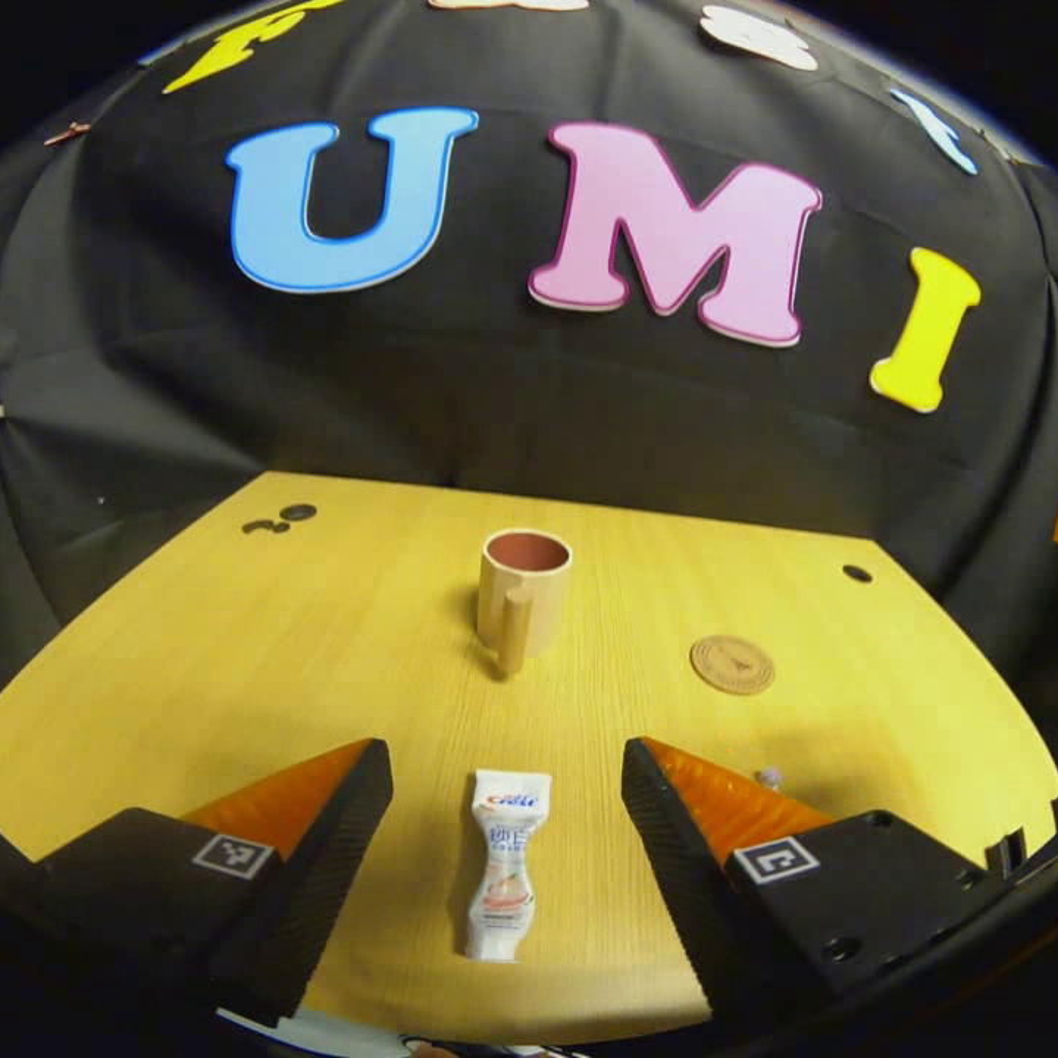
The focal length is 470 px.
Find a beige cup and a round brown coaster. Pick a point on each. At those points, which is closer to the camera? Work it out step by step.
Beige cup: pixel (519, 591), depth ≈ 34.4 cm
Round brown coaster: pixel (732, 663), depth ≈ 41.1 cm
Comparison: 34.4 < 41.1
Closer: beige cup
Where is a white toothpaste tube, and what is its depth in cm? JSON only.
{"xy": [503, 864], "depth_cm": 20.2}
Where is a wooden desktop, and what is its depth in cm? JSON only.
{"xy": [234, 661], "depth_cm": 35.4}
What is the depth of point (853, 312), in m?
0.440
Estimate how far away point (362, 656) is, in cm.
38.9
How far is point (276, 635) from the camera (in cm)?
39.6
